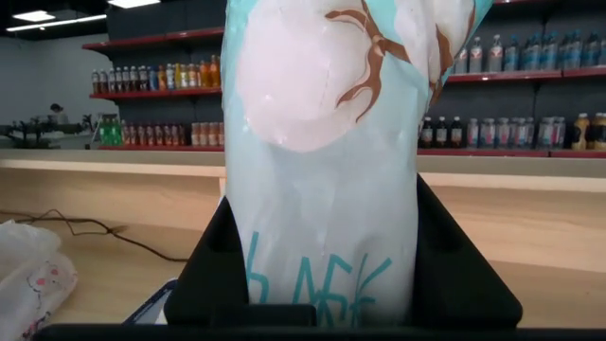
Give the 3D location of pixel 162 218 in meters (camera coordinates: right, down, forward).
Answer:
(-0.290, 0.101, 0.646)

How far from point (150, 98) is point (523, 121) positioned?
2527 millimetres

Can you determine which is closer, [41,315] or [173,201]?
[41,315]

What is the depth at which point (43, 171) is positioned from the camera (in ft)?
2.352

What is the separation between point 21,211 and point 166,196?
46.3cm

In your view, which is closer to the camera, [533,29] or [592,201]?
[592,201]

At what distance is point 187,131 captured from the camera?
7.537 ft

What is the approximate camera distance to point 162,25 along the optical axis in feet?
7.254

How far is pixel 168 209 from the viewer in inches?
24.97

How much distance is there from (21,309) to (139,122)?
90.65 inches

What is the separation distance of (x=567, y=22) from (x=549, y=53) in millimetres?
202

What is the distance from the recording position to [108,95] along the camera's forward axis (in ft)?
7.268

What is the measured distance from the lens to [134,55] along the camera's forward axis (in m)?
2.271

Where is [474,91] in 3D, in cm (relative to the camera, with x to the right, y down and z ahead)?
(103.5, -46.9, 182.4)

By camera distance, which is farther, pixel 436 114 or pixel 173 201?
pixel 436 114

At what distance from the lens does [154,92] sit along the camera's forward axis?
7.038ft

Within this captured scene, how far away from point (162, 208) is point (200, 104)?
6.057ft

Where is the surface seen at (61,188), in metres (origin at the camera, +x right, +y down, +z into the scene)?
(-0.558, 0.041, 0.715)

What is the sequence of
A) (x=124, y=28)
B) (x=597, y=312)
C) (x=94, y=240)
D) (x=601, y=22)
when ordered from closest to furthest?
(x=597, y=312)
(x=94, y=240)
(x=601, y=22)
(x=124, y=28)

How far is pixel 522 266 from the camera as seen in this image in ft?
1.487

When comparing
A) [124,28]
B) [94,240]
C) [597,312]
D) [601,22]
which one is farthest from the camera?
[124,28]

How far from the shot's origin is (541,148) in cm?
163.4

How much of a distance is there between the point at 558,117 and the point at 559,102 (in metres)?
0.187
